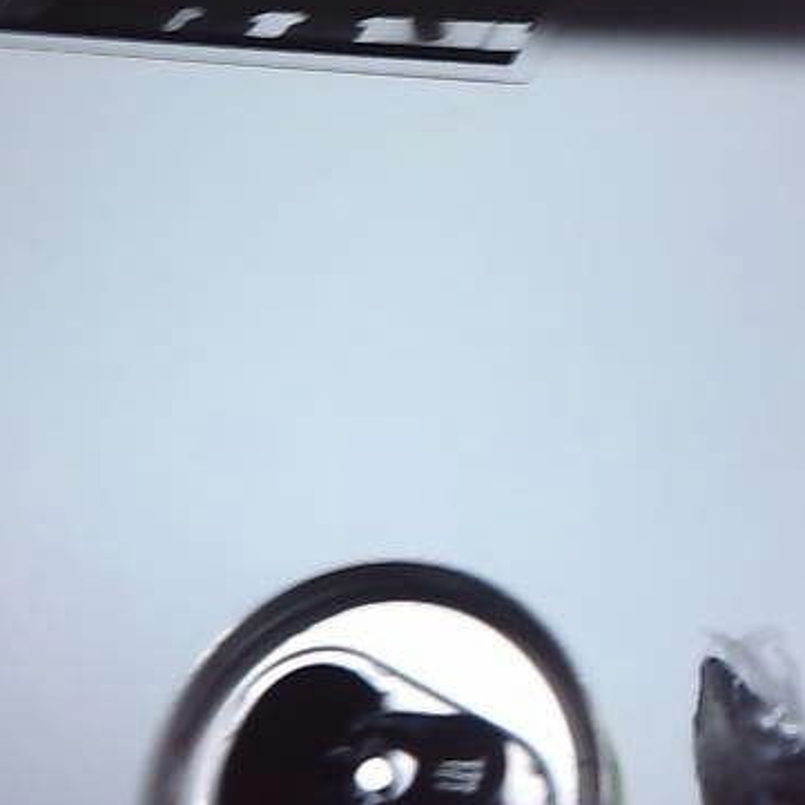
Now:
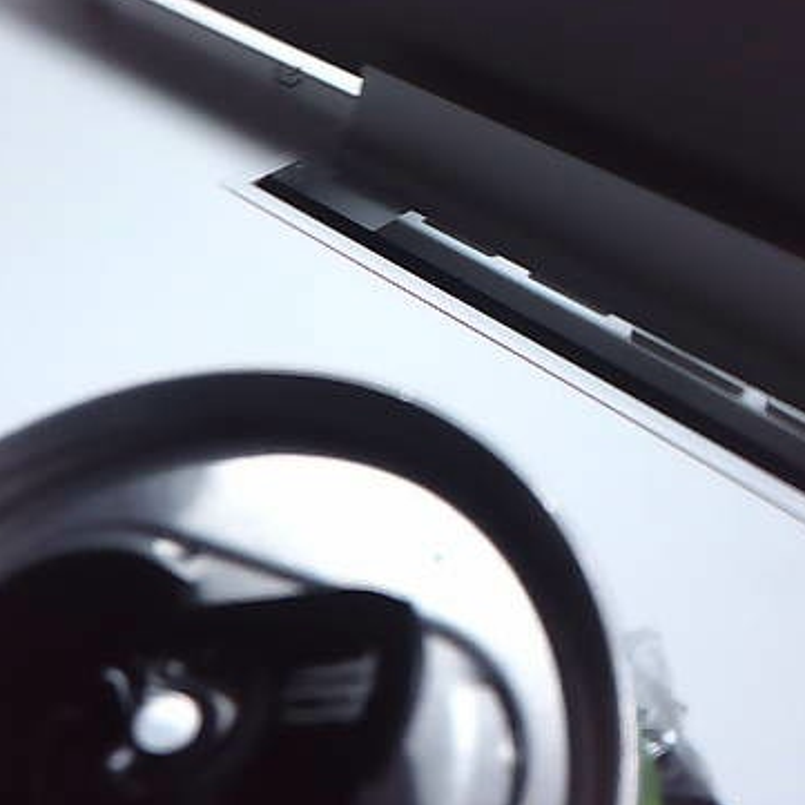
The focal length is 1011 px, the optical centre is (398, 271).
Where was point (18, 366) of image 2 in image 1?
out of view
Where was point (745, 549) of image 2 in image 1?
[421, 116]
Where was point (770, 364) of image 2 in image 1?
out of view
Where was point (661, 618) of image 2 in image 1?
[354, 183]
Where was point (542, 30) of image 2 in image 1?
out of view
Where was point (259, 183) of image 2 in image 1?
out of view
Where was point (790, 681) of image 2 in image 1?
[460, 182]
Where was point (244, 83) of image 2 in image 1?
out of view
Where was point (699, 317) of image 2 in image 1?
out of view
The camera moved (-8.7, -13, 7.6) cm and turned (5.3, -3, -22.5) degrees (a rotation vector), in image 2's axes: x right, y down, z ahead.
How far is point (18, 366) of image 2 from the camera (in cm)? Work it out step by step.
In image 1: out of view, so can't triangulate
Depth by eye ≈ 45.8 cm
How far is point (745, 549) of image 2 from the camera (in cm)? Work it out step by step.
In image 1: (421, 116)
Lens distortion: small
Corrected for the turn = (421, 116) rotated by (-5.3, 3, 22.5) degrees = (512, 239)
Disparity in y = 239 - 549 = -310 px
Pixels from centre = 239 - 271 = -32 px
Depth = (focal length · move down - pixels from centre · move ahead) / disparity = (1011 · (-13) - (-32) · 7.6) / (-310) = (-13143 - (-243.2)) / (-310) = -12899.8 / (-310) = 41.6 cm
